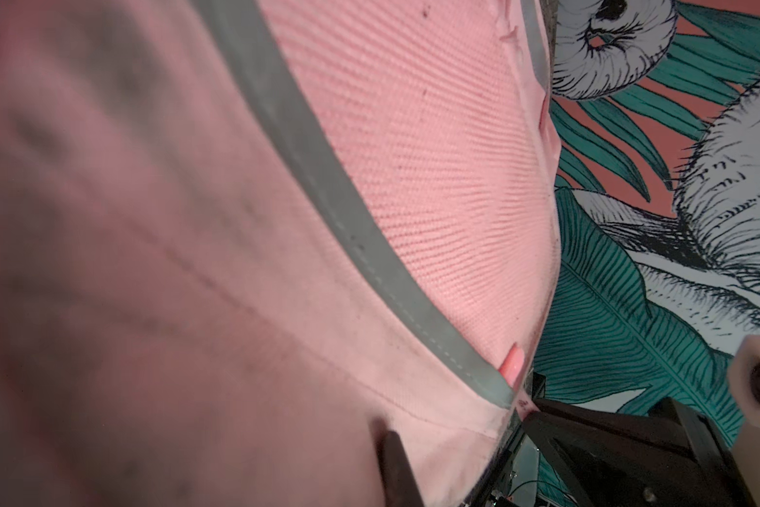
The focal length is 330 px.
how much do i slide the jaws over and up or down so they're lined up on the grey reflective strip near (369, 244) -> Right 0 mm and up 59 mm.
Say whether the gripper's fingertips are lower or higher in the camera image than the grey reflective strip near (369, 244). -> Lower.
